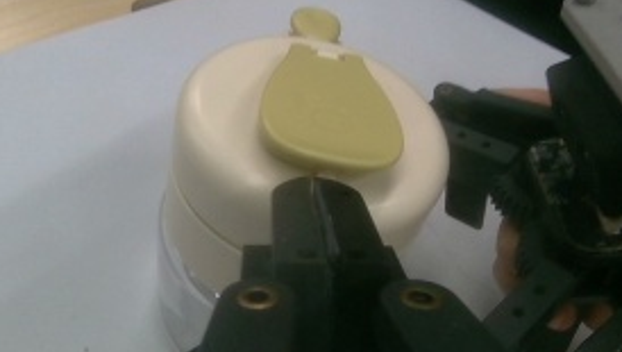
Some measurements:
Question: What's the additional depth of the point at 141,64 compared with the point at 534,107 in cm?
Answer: Around 12.4 cm, I think.

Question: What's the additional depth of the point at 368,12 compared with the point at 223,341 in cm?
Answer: Around 37.4 cm, I think.

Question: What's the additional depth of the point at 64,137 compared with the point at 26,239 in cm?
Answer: Around 4.4 cm, I think.

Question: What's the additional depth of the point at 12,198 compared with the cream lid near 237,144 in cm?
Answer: Around 12.0 cm, I think.

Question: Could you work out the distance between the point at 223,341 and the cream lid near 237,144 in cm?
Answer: Somewhere around 4.8 cm.

